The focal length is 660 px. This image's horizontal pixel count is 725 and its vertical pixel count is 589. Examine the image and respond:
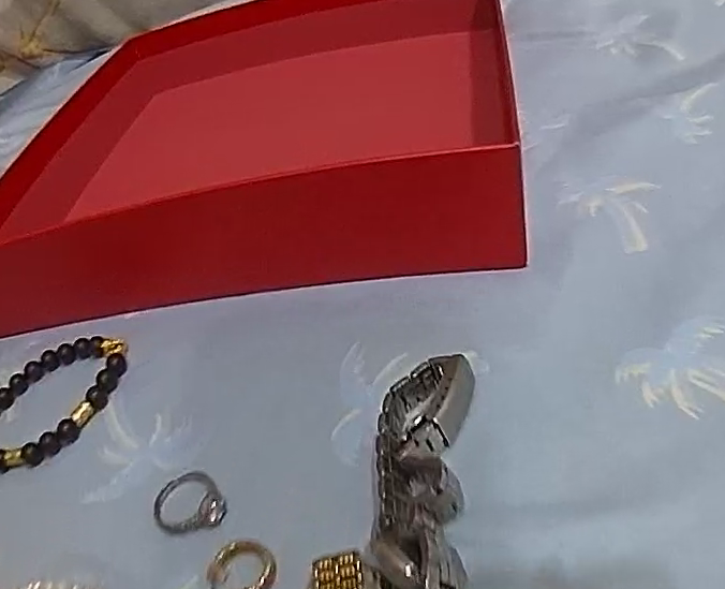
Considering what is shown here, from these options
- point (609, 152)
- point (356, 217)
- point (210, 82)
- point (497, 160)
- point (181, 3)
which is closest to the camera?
point (497, 160)

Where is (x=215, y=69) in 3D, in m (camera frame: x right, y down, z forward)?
(-0.102, -0.160, 0.436)

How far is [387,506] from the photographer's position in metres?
0.15

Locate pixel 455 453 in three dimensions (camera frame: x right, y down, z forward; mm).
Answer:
(25, 43, 174)

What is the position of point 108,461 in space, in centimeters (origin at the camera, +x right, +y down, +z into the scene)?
(-8.4, 5.1, 20.2)

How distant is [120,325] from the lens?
25.8 centimetres

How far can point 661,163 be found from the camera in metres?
0.26

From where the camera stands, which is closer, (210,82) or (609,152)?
(609,152)

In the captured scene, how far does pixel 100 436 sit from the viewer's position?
21.3 centimetres

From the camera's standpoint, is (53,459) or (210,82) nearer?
(53,459)

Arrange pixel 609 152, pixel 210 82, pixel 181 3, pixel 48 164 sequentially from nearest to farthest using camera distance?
pixel 609 152 → pixel 48 164 → pixel 210 82 → pixel 181 3

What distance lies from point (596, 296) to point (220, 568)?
14.3 centimetres

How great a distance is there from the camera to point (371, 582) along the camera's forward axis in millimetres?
145

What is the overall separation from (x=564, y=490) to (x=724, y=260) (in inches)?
4.41

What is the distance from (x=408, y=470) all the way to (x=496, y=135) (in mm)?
189

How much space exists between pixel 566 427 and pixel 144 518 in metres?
0.12

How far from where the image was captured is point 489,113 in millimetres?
316

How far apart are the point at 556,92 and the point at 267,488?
0.25 m

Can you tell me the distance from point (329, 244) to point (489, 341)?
0.213 ft

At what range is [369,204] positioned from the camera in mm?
216

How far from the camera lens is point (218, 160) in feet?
1.12

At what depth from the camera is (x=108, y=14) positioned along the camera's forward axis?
540 millimetres

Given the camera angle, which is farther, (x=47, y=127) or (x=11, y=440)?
(x=47, y=127)
